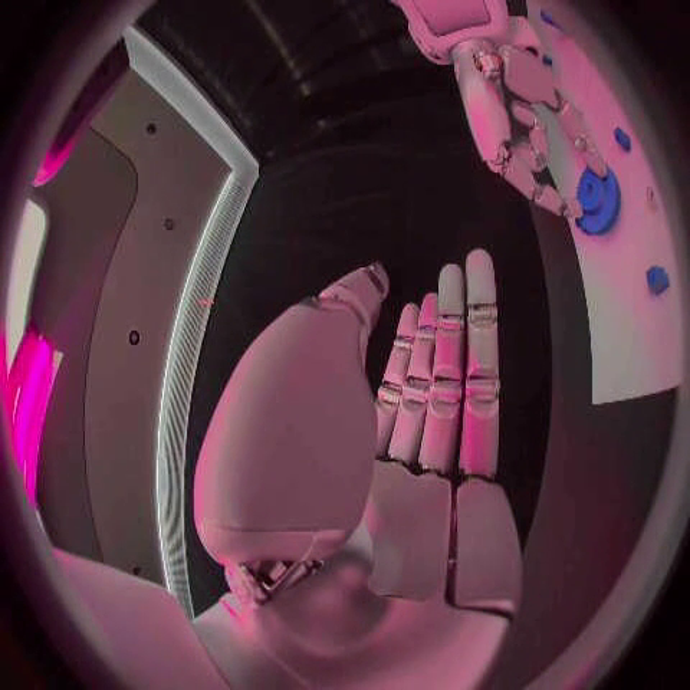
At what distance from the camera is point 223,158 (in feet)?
3.29

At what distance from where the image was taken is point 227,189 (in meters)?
1.10

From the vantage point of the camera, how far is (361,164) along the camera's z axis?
82.0 centimetres

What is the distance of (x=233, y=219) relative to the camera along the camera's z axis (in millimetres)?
1137

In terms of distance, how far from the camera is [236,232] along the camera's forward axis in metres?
1.15

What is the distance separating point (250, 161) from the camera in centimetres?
117.2

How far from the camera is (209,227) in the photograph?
3.471ft

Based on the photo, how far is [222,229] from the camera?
108.9cm

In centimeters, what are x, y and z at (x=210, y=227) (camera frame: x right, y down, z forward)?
(-93.6, -64.1, 105.2)

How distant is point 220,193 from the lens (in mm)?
1080

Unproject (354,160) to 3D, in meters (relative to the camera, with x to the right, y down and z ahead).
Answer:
(0.036, -0.775, 0.852)
